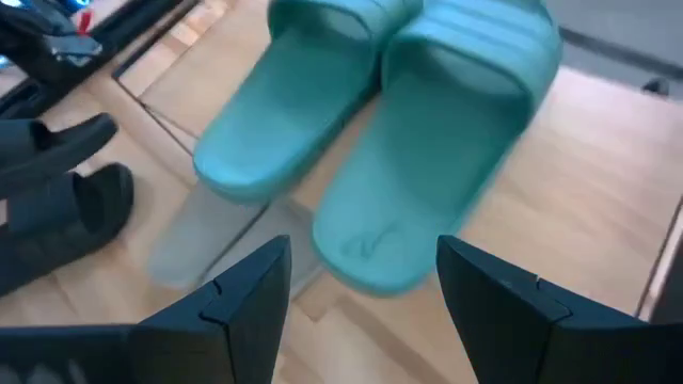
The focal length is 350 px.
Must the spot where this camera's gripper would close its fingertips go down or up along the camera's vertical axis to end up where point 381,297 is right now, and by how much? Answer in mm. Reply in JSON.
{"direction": "down", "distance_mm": 40}

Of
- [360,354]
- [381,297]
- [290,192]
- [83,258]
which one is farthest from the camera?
[83,258]

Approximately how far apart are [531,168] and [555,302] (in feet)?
0.618

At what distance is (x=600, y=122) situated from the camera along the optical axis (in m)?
0.236

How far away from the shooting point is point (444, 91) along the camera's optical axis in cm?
22.7

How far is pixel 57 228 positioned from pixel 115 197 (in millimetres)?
68

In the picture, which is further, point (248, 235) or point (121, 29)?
point (121, 29)

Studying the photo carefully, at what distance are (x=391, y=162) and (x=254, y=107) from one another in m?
0.113

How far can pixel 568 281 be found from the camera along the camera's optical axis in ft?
0.646

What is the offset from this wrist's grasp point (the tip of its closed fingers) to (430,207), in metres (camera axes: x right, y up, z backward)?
(0.042, 0.010, -0.093)

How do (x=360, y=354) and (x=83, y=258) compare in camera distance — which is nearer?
(x=360, y=354)

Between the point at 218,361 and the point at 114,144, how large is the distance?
1.823 feet

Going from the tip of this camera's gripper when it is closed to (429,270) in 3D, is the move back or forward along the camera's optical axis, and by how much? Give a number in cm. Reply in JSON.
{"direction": "forward", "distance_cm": 7.8}

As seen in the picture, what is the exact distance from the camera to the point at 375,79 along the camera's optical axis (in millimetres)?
250

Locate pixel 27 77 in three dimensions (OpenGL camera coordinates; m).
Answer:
(-0.546, 0.201, -0.600)

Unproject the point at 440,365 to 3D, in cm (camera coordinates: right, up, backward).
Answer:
(9.1, -15.7, -31.4)

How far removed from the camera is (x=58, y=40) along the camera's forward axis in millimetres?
528

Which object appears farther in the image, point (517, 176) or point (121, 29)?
point (121, 29)

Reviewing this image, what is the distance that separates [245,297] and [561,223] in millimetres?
212

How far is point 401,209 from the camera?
0.671 feet

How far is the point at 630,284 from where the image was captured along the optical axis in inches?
7.51

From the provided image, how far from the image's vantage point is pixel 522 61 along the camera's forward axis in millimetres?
195

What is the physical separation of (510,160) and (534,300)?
189mm

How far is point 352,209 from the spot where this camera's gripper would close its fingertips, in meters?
0.099

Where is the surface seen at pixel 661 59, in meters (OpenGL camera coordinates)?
(1.282, 0.534, -1.377)

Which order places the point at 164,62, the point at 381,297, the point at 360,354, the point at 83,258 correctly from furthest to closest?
the point at 164,62, the point at 83,258, the point at 360,354, the point at 381,297

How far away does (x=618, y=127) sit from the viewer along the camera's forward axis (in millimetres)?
232
